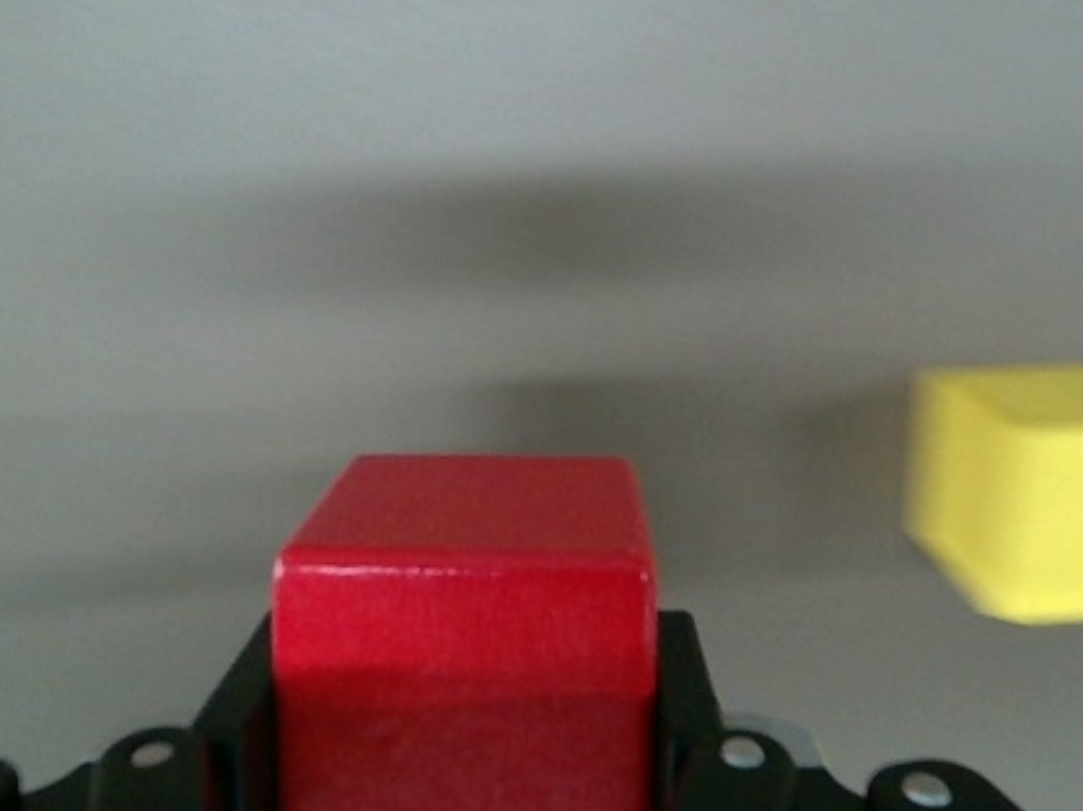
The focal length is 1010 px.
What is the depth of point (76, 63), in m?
0.241
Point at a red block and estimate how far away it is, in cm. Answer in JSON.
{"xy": [465, 602], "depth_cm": 13.8}
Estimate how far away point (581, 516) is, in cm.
15.2
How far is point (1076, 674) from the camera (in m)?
0.303
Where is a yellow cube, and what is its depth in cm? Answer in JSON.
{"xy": [1068, 493], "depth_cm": 23.3}
